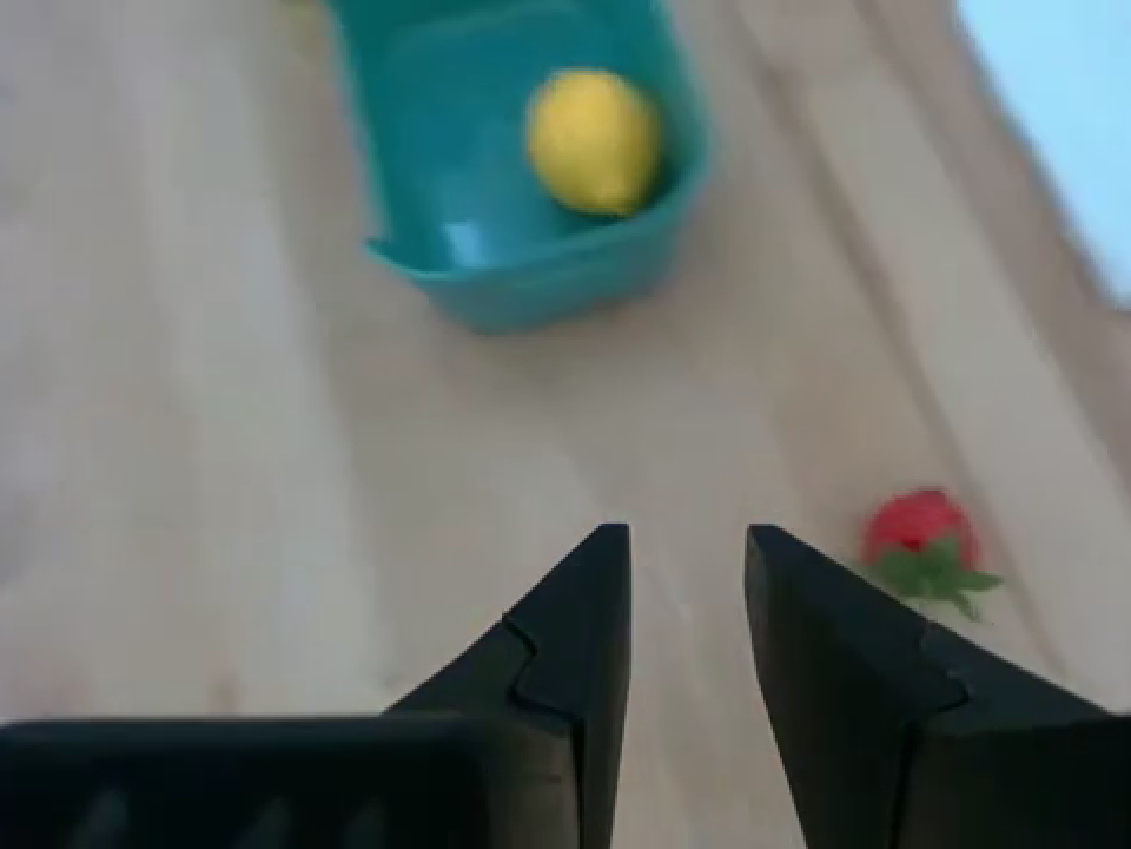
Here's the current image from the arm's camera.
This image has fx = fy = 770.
need width of the lemon
I need it in centimetres. Tell me briefly.
Answer:
Close to 4.2 centimeters.
Which is the more distant of the strawberry and the tub? Tell me briefly.
Answer:
The tub, it's more distant.
What is the distance between the camera and the lemon? I need it in centimetres. Tell me briefly.
Answer:
Maybe 23.6 centimeters.
